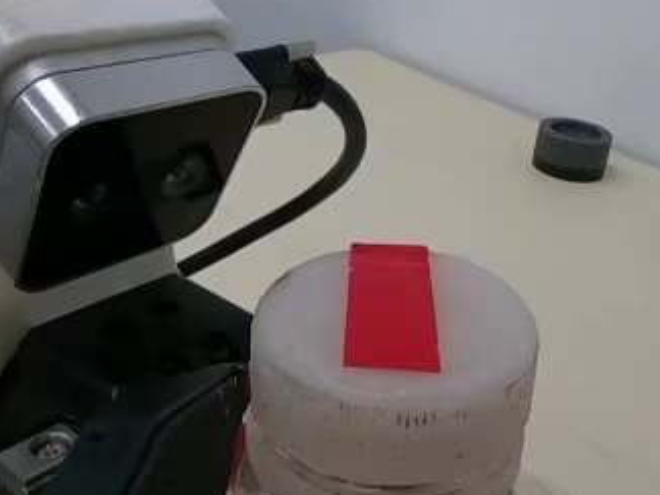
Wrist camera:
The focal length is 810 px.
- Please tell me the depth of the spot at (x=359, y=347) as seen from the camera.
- 10.4 cm.
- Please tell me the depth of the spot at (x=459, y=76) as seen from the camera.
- 84.7 cm.
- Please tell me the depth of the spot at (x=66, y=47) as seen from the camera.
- 12.4 cm.
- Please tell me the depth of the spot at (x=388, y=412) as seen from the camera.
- 9.5 cm.
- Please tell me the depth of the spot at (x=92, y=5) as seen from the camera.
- 13.0 cm.
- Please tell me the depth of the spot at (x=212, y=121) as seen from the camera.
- 13.5 cm.
